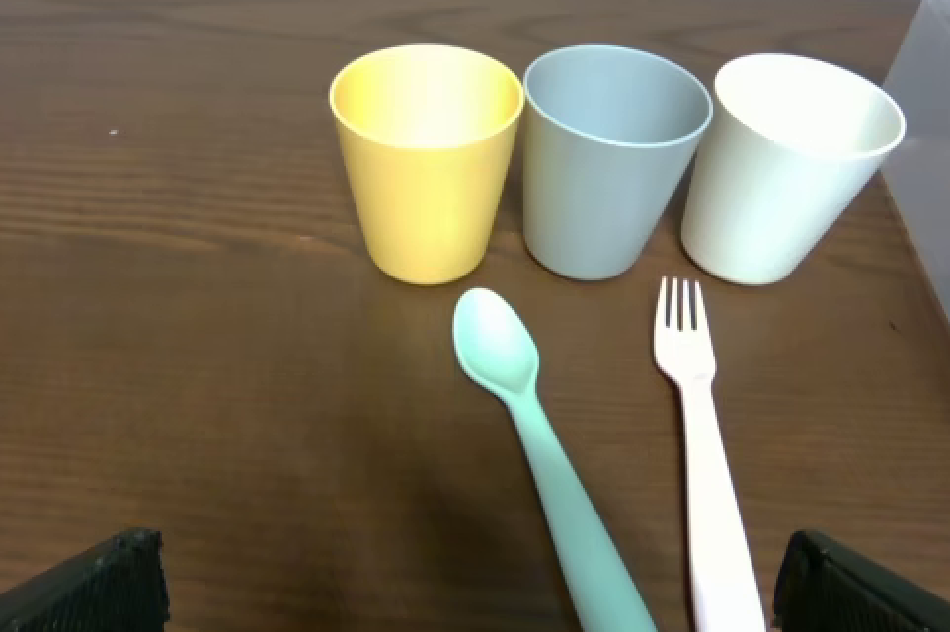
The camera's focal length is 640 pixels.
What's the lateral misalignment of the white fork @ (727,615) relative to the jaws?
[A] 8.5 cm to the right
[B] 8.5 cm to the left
[A] 8.5 cm to the right
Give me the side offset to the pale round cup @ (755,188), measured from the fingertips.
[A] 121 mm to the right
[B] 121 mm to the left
[A] 121 mm to the right
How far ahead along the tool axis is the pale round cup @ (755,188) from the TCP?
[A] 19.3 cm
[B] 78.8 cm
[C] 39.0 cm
[A] 19.3 cm
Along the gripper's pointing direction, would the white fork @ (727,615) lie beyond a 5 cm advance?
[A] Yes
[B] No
[A] Yes
